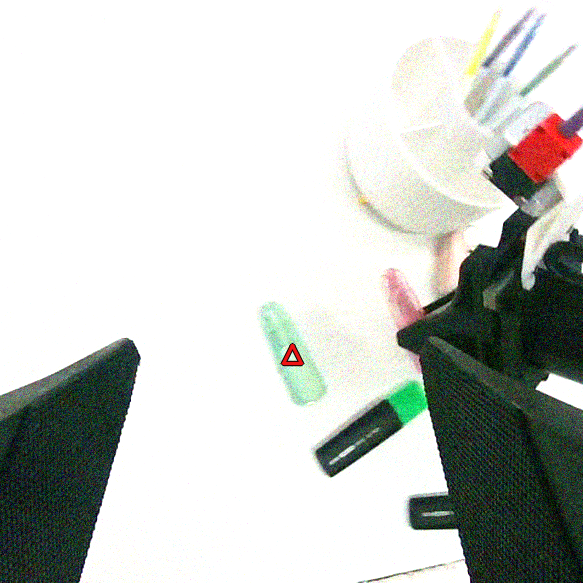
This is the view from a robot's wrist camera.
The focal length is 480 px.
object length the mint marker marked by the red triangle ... 3.4 inches
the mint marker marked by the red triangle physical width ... 1.1 inches
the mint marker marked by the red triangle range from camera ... 14.5 inches
